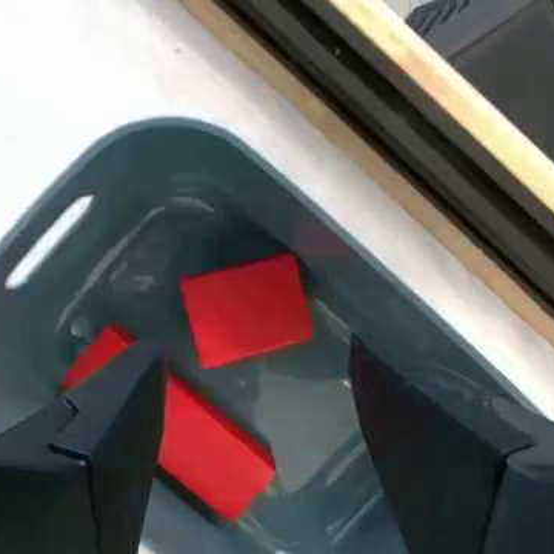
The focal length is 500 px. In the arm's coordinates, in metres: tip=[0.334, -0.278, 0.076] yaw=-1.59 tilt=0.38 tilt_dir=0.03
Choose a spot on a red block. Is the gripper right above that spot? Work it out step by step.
Red block: at (245, 300)
Where the gripper would land: (258, 333)
Offset right in the picture ≈ -0.004 m
Offset up in the picture ≈ 0.011 m
Picture right, in the arm's axes = (cos(yaw), sin(yaw)) = (cos(-1.59), sin(-1.59)) = (-0.019, -1.000)
Picture up, in the arm's axes = (-sin(yaw), cos(yaw)) = (1.000, -0.019)
Move = offset right × picture right + offset up × picture up = -0.004 × (-0.019, -1.000) + 0.011 × (1.000, -0.019) = (0.011, 0.004) m
Goal = tip + move = (0.334, -0.278) + (0.011, 0.004) = (0.345, -0.274) m
Length of the move = √(0.011² + 0.004²) = 0.012 m
Lined up (within 0.02 m)? 0.012 < 0.02, so yes
